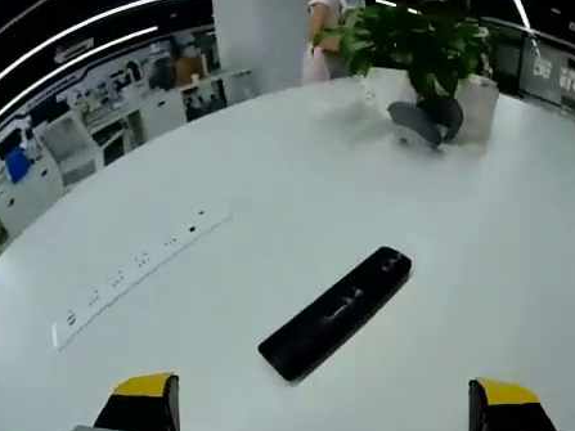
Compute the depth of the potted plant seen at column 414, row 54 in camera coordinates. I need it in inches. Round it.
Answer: 16 in or so.
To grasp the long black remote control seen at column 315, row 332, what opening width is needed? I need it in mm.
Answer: That'd be about 39 mm.
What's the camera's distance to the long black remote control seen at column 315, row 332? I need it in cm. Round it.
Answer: Looks like 19 cm.
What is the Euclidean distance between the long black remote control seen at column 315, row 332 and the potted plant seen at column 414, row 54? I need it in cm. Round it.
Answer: It's about 50 cm.
